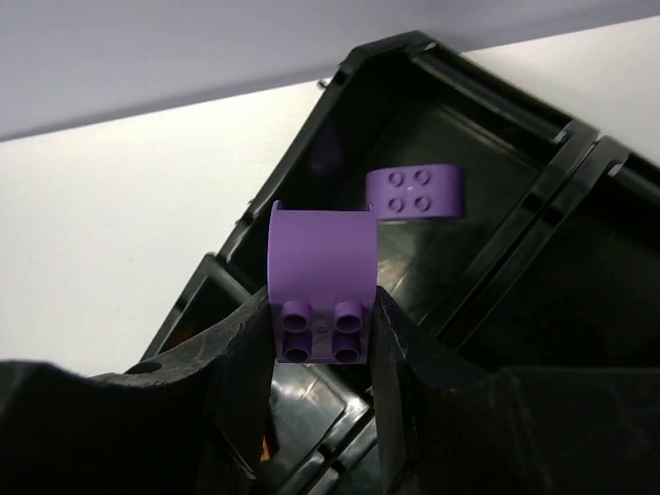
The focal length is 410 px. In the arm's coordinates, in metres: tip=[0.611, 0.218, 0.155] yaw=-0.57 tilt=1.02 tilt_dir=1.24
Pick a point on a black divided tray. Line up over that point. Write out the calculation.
Black divided tray: at (543, 277)
Where the gripper would land: (323, 295)
Error right in the image ≈ 0.084 m
Error up in the image ≈ 0.008 m
Image right, in the arm's axes = (cos(yaw), sin(yaw)) = (cos(-0.57), sin(-0.57)) = (0.842, -0.540)
Image up, in the arm's axes = (-sin(yaw), cos(yaw)) = (0.540, 0.842)
Move = error right · image right + error up · image up = 0.084 · (0.842, -0.540) + 0.008 · (0.540, 0.842) = (0.075, -0.039) m
Goal = tip + move = (0.611, 0.218) + (0.075, -0.039) = (0.686, 0.179) m
Length of the move = √(0.075² + (-0.039)²) = 0.085 m
Lined up to begin with (within 0.02 m)? 0.085 ≥ 0.02, so no
